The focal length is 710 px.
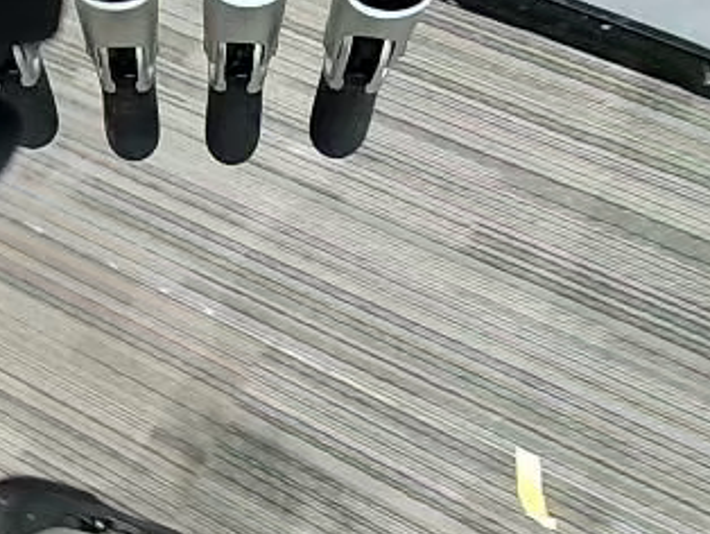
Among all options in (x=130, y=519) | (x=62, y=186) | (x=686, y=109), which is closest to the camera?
(x=130, y=519)

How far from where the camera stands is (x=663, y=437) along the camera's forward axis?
2.157ft

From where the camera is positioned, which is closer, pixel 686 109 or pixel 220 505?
pixel 220 505

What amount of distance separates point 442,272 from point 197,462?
274 millimetres

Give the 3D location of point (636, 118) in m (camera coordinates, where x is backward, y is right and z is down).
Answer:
(-0.740, 0.249, -0.135)

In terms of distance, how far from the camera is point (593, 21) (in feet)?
2.387

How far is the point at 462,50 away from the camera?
2.421ft

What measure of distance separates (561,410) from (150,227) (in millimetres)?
390

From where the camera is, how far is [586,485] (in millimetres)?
635

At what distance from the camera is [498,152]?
71.2 cm

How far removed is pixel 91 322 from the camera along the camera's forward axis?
2.013 ft

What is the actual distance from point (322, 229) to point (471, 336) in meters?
0.160

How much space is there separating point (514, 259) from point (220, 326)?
0.268m

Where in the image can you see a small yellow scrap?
[532, 487]

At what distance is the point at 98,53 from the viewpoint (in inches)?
6.00

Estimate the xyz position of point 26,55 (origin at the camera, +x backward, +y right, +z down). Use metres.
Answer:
(-0.129, -0.062, -0.041)

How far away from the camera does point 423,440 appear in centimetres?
62.6

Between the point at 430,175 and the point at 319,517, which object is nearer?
the point at 319,517
